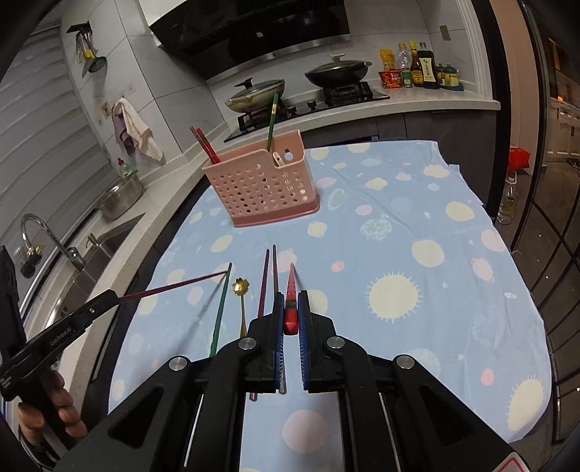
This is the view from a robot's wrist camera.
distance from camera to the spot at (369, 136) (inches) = 30.5
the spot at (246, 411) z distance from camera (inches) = 7.8
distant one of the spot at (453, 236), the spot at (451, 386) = spot at (453, 236)
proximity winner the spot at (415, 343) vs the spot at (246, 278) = spot at (415, 343)
